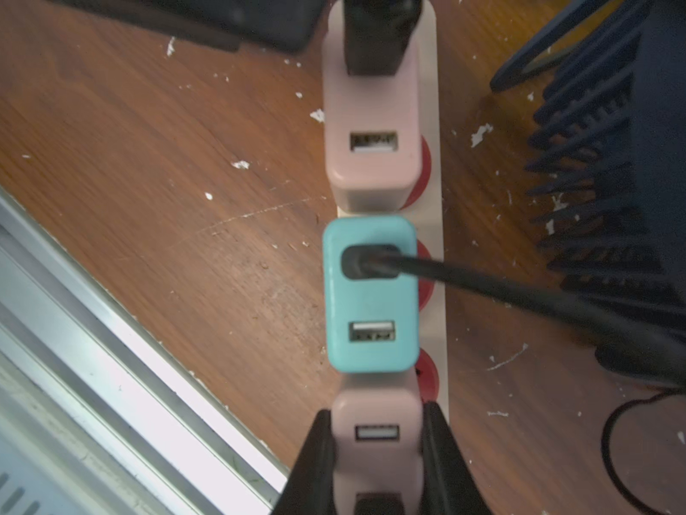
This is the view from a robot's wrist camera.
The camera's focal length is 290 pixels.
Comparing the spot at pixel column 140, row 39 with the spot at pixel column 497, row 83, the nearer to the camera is the spot at pixel column 497, row 83.
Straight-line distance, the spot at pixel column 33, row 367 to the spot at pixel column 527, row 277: 25.2 cm.
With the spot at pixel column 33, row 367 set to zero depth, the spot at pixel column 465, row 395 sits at -2.3 cm.
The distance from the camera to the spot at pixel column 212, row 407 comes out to 15.5 cm.
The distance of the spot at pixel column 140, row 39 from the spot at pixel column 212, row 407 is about 17.1 cm.
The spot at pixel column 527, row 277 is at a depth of 13.3 cm.
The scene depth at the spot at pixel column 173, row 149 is 14.8 cm.
